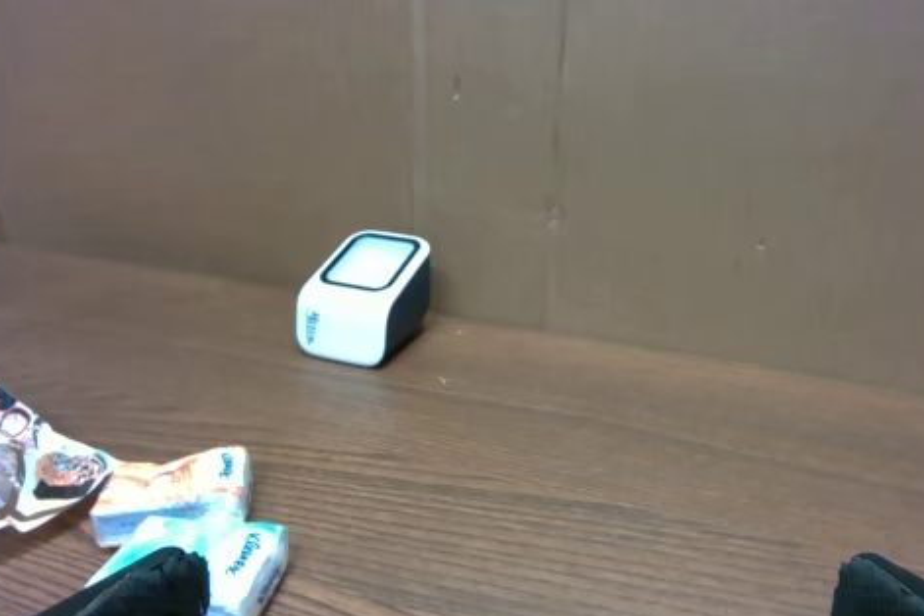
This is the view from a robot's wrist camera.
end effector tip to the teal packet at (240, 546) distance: 269 mm
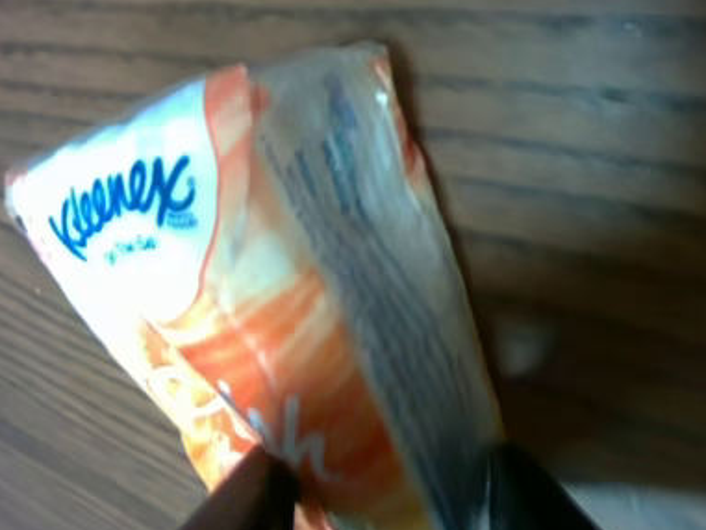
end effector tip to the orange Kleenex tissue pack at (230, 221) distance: 49 mm
